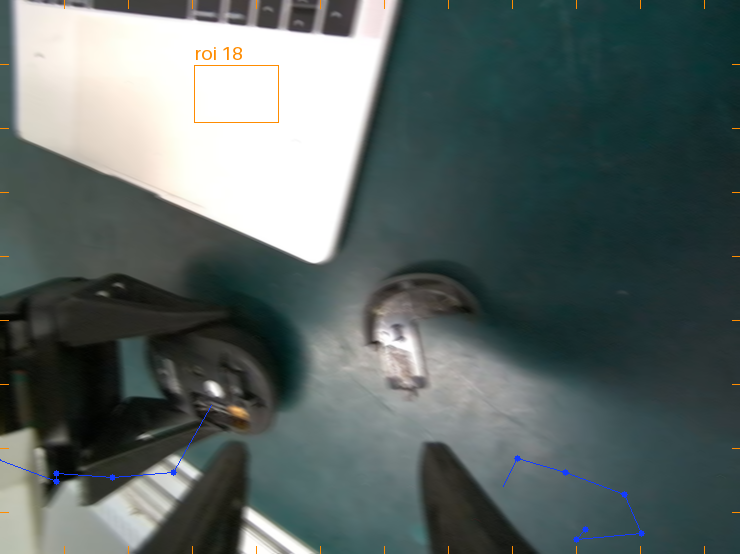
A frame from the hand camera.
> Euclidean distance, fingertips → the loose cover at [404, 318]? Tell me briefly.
It's 7.8 centimeters.
